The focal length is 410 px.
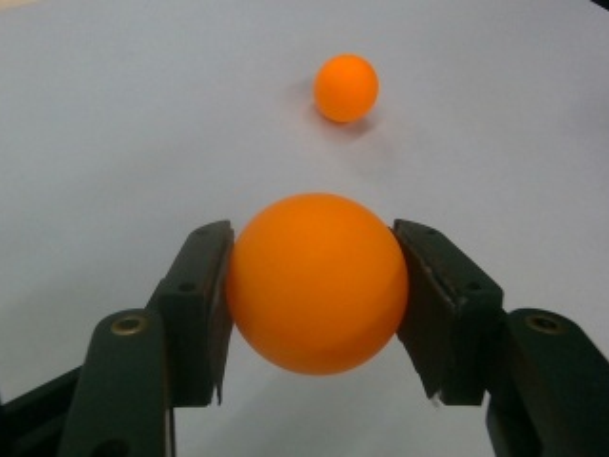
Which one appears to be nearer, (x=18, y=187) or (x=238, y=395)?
(x=238, y=395)

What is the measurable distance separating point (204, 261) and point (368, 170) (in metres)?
0.192

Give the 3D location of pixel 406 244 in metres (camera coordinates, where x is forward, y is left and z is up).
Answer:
(0.082, -0.019, -0.003)

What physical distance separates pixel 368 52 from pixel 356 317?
0.295 meters

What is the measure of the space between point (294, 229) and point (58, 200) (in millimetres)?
177

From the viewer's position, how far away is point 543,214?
264 millimetres

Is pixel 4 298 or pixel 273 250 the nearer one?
pixel 273 250

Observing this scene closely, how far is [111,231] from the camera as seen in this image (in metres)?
0.198

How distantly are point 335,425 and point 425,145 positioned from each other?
0.600 ft

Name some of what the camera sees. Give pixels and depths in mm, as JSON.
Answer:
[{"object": "held ball", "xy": [316, 282], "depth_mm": 70}]

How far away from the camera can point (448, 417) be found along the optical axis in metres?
0.184

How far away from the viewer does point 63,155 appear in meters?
0.216

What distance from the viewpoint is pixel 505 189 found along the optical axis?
269 mm

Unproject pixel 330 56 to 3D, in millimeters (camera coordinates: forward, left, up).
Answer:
(309, -19, 128)

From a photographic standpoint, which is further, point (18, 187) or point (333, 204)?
point (18, 187)

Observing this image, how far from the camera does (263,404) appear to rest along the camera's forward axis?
0.170 meters

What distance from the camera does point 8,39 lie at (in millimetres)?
254

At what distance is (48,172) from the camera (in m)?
0.208
